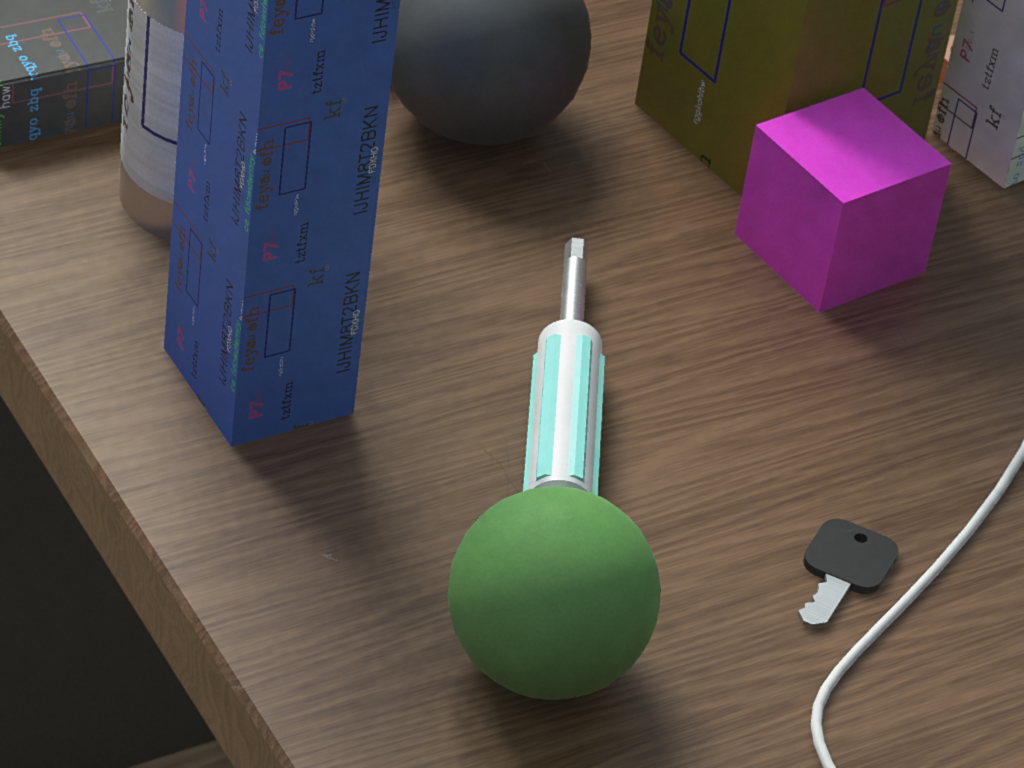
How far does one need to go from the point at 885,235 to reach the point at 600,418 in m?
0.12

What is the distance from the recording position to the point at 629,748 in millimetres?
947

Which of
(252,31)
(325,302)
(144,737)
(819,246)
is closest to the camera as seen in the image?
(252,31)

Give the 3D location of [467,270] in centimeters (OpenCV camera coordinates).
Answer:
(-1.4, -3.5, 109.1)

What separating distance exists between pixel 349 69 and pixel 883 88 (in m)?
0.24

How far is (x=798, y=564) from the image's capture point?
1008mm

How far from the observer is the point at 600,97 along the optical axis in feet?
3.83

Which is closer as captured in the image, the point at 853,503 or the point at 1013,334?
the point at 853,503

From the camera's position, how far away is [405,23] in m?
1.10

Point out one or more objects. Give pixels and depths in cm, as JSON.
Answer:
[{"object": "key", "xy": [844, 566], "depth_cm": 100.5}, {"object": "screwdriver", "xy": [567, 390], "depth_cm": 102.3}]

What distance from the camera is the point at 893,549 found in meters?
1.01

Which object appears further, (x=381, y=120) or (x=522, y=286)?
(x=522, y=286)

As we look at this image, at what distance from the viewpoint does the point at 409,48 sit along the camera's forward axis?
3.618ft

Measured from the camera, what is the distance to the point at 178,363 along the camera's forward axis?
1.04 meters

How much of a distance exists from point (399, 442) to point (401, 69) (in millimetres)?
141

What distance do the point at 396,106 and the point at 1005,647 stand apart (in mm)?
286

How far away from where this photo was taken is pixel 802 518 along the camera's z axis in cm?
102.3

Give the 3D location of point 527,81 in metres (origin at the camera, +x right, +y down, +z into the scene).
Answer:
(0.005, -0.094, 1.099)
